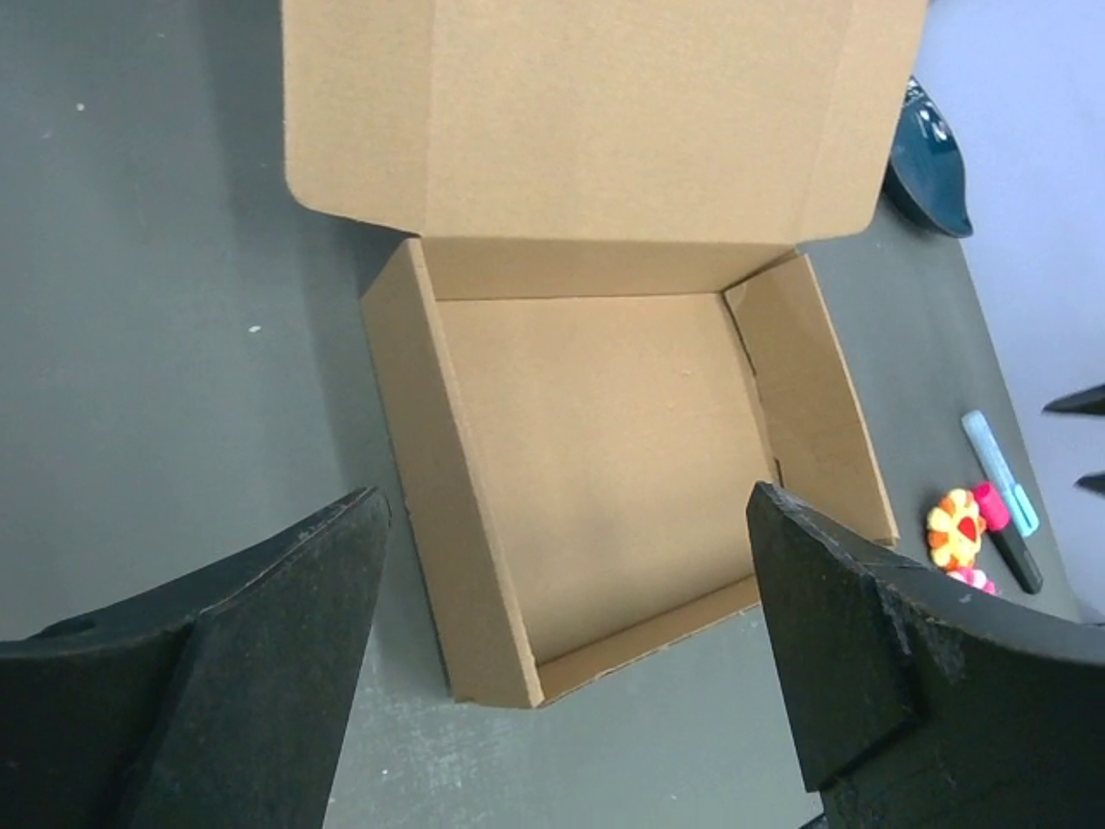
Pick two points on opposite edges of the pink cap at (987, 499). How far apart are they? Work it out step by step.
True span ≈ 4.0 cm
Endpoints: (980, 484), (1002, 528)
Apparent span = sqrt((1002 - 980)^2 + (528 - 484)^2) = 49 px
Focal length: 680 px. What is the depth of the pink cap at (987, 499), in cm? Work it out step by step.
Distance = focal length * true span / apparent span = 680 * 4.0 / 49 = 55.5 cm
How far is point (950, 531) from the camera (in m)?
0.505
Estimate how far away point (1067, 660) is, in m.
0.054
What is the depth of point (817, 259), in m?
0.532
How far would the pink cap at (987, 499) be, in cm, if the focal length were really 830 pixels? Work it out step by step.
Distance = focal length * true span / apparent span = 830 * 4.0 / 49 = 67.8 cm
